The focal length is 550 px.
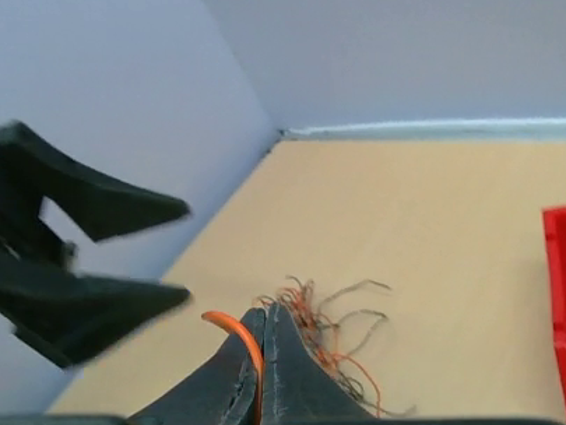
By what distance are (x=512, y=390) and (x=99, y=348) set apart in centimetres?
32.5

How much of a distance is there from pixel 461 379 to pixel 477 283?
4.29 inches

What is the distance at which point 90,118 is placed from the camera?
2.515ft

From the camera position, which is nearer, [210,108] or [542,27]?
[542,27]

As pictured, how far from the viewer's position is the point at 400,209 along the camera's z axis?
0.677 meters

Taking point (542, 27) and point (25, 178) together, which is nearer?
point (25, 178)

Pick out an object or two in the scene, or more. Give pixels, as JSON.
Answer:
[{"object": "orange cable", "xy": [236, 326]}]

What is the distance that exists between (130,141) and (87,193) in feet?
1.542

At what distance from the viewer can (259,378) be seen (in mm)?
94

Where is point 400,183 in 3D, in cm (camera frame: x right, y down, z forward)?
(15.1, -3.6, 71.3)

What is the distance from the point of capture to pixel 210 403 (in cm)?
8.1

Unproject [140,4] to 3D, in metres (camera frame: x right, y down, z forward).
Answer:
(-0.202, -0.294, 0.803)

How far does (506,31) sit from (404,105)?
0.639ft

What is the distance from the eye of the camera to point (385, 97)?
81.0 centimetres

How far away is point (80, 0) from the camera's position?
743mm

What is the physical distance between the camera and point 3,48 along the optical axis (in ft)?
2.240

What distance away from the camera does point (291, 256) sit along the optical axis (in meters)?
0.707
